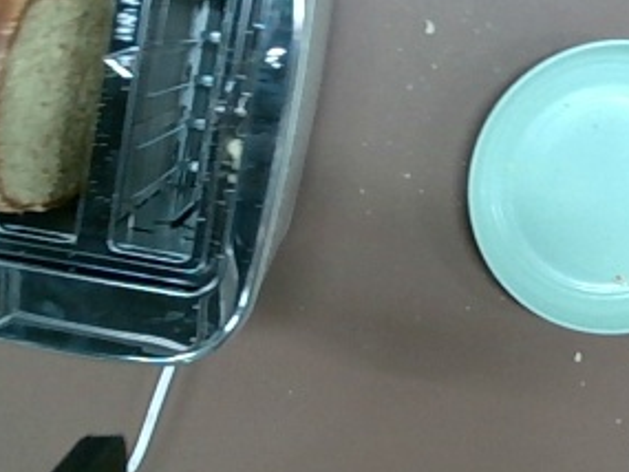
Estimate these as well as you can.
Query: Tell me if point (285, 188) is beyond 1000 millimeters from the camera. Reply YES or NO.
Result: NO.
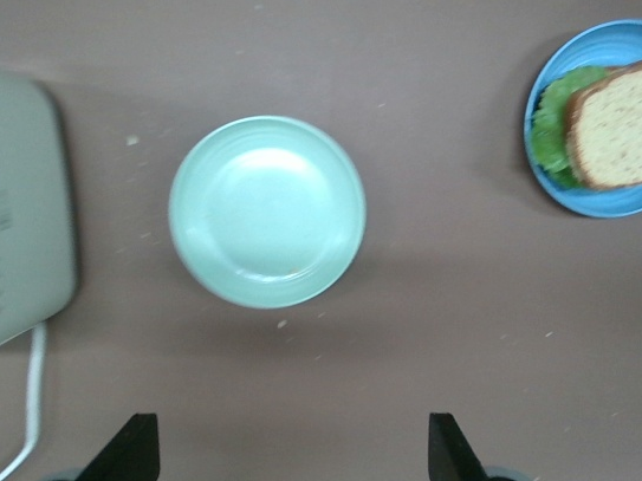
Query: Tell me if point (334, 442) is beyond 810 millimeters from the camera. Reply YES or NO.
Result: NO.
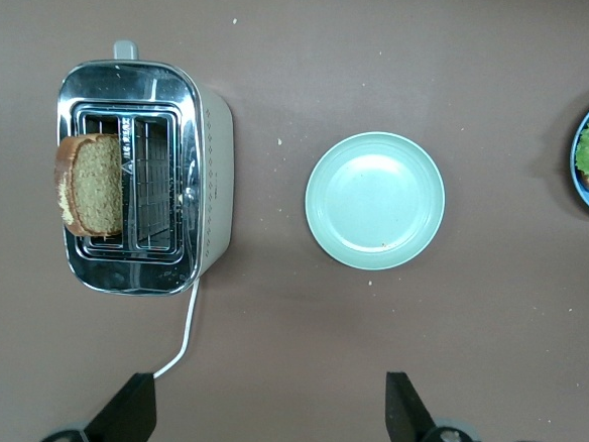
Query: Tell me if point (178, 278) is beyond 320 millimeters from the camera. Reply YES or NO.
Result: YES.
